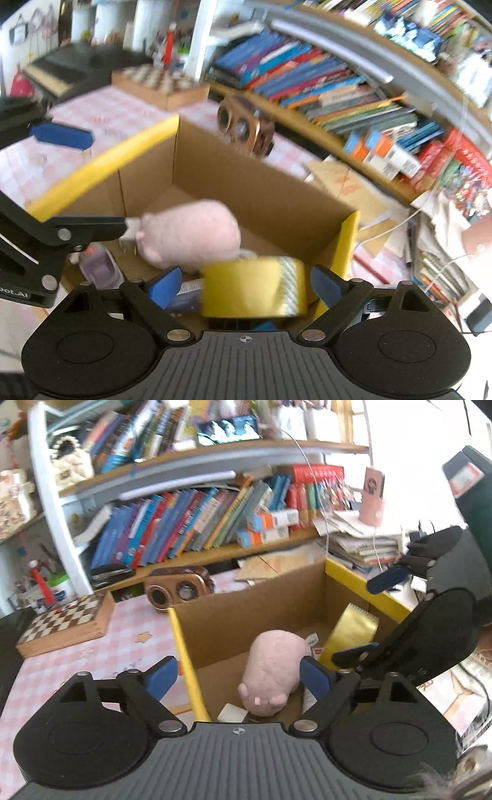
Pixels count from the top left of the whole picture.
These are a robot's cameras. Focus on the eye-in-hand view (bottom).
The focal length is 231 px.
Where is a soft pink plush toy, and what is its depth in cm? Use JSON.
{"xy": [274, 674], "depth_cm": 23.0}
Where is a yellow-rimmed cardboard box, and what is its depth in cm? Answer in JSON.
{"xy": [308, 584], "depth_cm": 32.4}
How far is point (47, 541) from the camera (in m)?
0.602
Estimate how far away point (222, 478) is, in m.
0.545
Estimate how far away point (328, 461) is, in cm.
76.1
